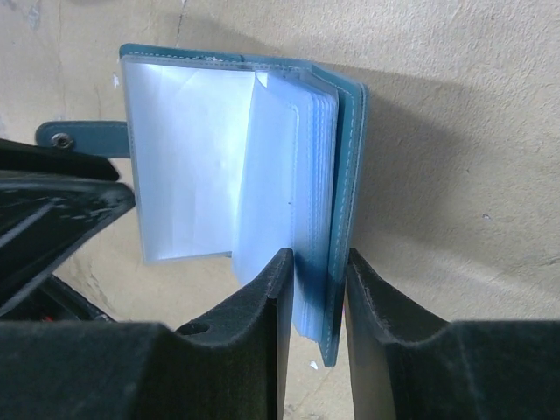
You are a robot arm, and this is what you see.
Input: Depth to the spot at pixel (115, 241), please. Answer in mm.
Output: About 317 mm.
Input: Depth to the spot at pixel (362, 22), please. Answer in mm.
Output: About 143 mm.
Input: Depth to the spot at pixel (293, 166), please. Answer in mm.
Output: About 133 mm.
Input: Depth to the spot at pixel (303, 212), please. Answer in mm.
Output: About 132 mm.
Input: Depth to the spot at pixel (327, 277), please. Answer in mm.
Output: About 132 mm.
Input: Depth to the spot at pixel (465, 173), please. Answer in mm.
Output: About 137 mm.
